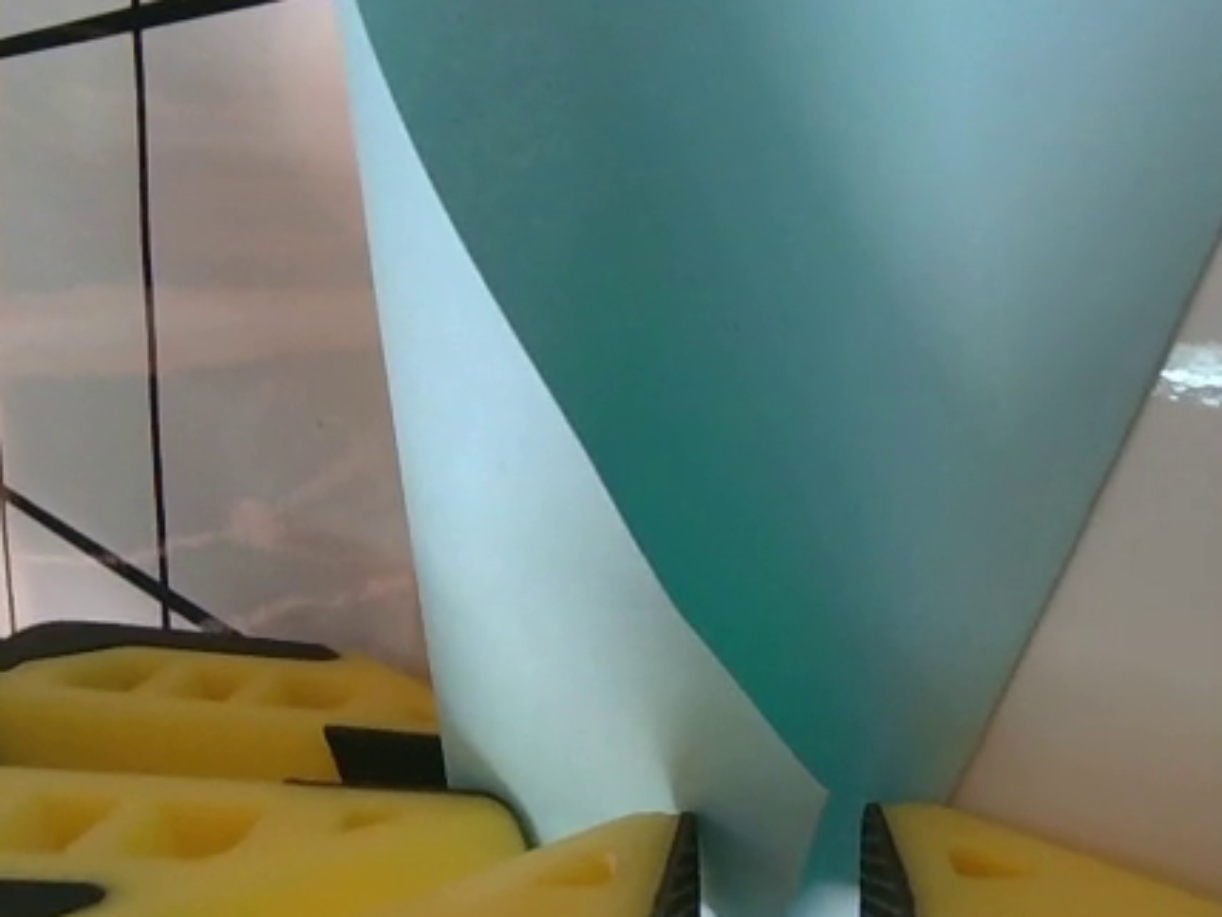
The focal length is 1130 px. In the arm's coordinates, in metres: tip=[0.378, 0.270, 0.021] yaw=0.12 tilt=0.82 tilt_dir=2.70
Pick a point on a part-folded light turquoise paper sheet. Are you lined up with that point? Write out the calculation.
Part-folded light turquoise paper sheet: at (830, 98)
Going straight down, the gripper lands at: (815, 852)
Error right in the picture ≈ 0.004 m
Error up in the picture ≈ 0.062 m
Picture right, in the arm's axes = (cos(yaw), sin(yaw)) = (cos(0.12), sin(0.12)) = (0.993, 0.120)
Picture up, in the arm's axes = (-sin(yaw), cos(yaw)) = (-0.120, 0.993)
Move = error right * picture right + error up * picture up = 0.004 * (0.993, 0.120) + 0.062 * (-0.120, 0.993) = (-0.003, 0.062) m
Target = tip + move = (0.378, 0.270) + (-0.003, 0.062) = (0.375, 0.332) m
Distance to move = sqrt((-0.003)^2 + 0.062^2) = 0.062 m
Lined up (within 0.02 m)? 0.062 >= 0.02, so no
